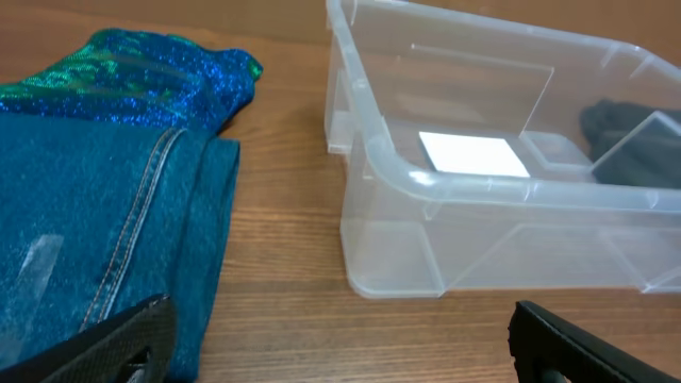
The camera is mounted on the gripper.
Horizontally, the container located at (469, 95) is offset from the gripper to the right.
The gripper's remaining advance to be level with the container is 37.3 cm.
